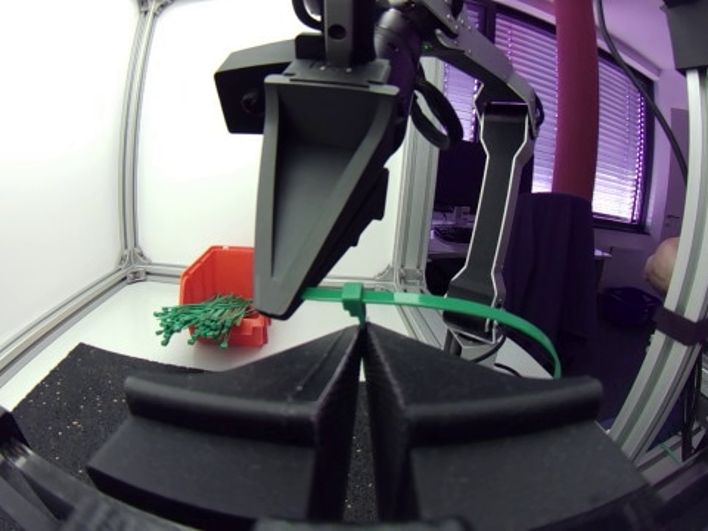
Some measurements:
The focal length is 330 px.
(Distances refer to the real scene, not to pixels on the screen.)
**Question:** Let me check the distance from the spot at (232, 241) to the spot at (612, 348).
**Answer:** approx. 244.8 cm

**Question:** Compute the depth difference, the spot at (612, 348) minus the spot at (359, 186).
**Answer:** approx. 169.1 cm

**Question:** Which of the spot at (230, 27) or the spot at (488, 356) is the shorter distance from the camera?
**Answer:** the spot at (488, 356)

